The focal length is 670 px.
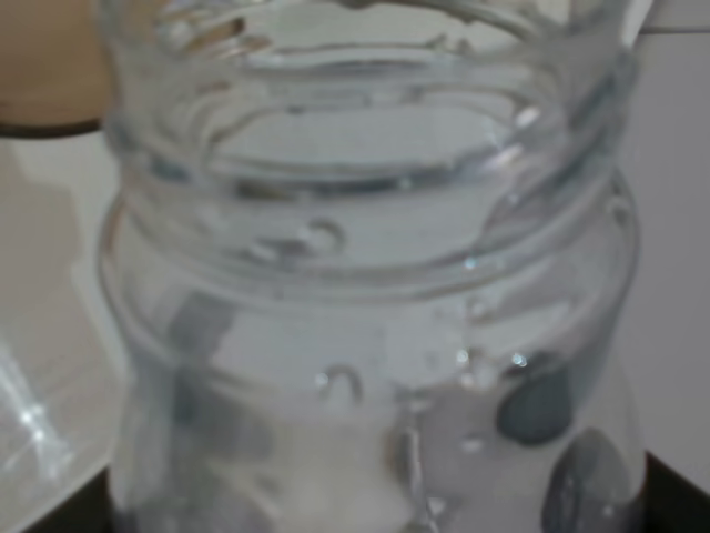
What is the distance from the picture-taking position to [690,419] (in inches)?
14.01

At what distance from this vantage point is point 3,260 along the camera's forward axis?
0.204 meters

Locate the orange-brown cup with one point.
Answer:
(44,66)

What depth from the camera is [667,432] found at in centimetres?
35.3

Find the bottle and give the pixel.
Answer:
(366, 332)

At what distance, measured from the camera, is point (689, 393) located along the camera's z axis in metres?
0.358
